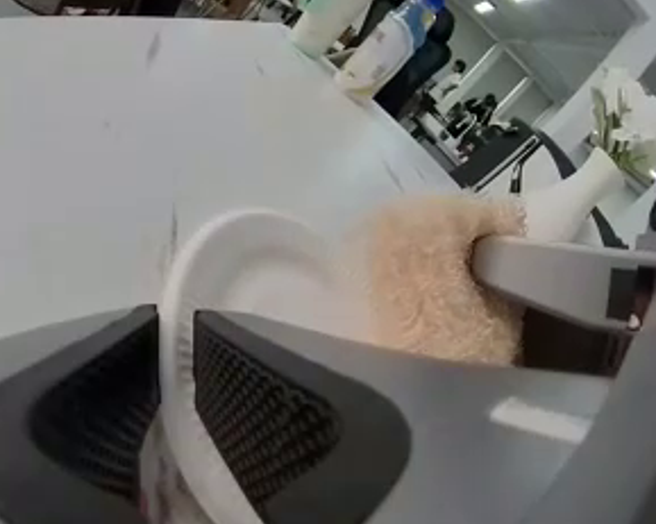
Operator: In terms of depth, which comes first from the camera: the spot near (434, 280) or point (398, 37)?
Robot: the spot near (434, 280)
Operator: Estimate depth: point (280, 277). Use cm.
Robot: 17.1 cm
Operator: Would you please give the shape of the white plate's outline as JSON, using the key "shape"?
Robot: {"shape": "round"}
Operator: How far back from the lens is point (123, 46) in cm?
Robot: 17.0 cm
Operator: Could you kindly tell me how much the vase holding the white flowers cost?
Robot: I'm afraid I can't tell the vase's price from the photo.
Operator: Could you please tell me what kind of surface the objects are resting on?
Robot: They are on a white tabletop with some scuff marks.
